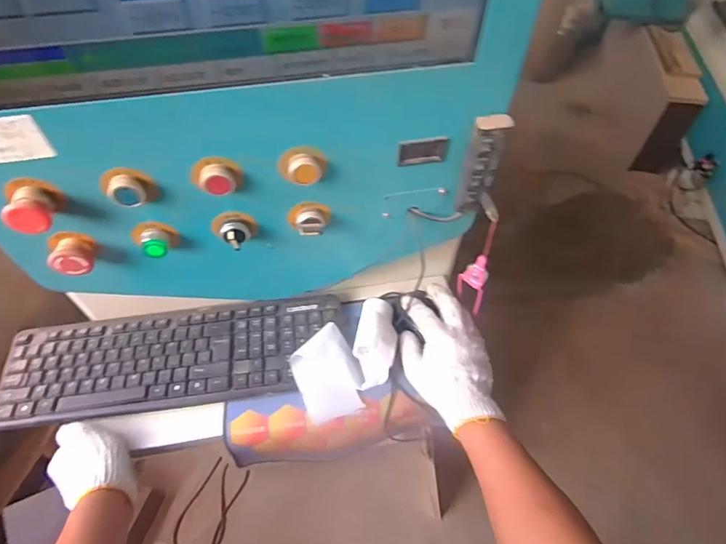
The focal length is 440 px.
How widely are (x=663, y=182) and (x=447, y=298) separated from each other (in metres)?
2.011

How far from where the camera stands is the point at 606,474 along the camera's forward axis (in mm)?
1574

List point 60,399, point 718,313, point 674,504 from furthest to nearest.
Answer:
point 718,313
point 674,504
point 60,399

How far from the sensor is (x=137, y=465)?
52.1 centimetres

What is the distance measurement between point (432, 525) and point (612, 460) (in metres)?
0.750

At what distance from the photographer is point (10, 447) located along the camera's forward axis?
51.73 inches

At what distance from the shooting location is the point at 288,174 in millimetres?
405

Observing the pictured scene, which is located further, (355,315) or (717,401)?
(717,401)

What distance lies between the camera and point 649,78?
2.009m

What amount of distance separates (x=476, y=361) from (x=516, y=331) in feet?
4.728

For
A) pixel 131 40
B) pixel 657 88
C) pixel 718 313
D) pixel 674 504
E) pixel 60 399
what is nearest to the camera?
pixel 131 40

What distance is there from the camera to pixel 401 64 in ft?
1.191

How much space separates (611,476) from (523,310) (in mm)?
663

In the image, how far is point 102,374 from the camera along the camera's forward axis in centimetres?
55.0

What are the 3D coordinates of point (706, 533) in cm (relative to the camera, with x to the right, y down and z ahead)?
(103.5, 78.6, 137.6)

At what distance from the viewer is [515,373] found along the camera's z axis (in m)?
1.835

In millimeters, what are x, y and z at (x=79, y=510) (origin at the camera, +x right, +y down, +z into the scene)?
(-274, 230, 425)

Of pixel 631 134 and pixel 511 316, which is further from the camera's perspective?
pixel 631 134

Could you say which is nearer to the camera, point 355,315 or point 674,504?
point 355,315

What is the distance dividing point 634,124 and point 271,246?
86.05 inches

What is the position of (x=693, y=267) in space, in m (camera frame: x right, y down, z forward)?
(1.325, -0.022, 1.802)

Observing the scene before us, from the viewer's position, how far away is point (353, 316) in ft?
1.980

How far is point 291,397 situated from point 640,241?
6.014 ft
